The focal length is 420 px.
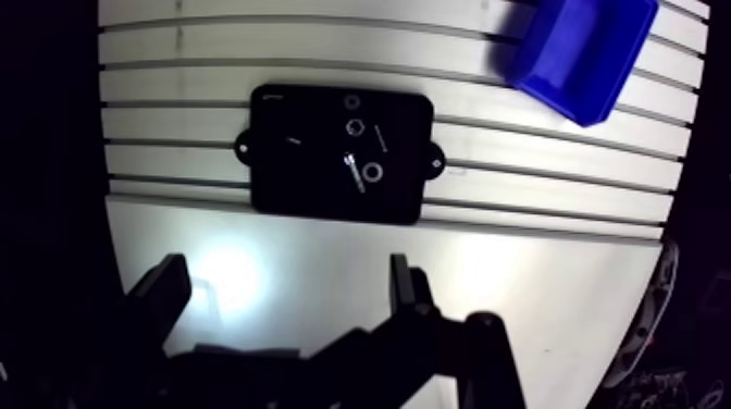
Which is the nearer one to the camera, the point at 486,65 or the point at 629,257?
the point at 486,65

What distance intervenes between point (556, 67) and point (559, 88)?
0.025 metres

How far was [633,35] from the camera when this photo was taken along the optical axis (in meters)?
0.342

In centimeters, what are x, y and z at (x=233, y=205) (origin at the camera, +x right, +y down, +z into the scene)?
(-15.9, -1.3, 50.3)

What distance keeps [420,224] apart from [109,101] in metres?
0.432

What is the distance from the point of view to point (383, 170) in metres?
0.474

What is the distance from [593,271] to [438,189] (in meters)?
0.258

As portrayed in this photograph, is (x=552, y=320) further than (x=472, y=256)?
Yes

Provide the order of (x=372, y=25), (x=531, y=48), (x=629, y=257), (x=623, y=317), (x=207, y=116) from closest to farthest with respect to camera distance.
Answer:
(x=531, y=48), (x=372, y=25), (x=207, y=116), (x=629, y=257), (x=623, y=317)

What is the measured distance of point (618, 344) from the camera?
1.852ft

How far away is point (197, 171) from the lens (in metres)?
0.490

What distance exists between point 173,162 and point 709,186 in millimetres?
1991

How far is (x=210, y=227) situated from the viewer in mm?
507

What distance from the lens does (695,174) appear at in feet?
4.425

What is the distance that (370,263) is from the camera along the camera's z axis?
51.9cm

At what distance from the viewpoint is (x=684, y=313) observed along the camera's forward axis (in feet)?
5.482

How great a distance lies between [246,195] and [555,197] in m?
0.386

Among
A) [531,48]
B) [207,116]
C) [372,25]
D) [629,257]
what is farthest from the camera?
[629,257]

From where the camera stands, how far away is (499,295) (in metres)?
0.533

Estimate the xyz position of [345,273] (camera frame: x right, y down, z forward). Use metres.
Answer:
(-0.020, 0.073, 0.527)

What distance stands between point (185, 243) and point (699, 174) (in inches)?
74.58

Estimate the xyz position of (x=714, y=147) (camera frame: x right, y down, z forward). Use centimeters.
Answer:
(150.9, -29.3, 128.9)

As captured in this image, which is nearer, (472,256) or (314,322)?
(472,256)
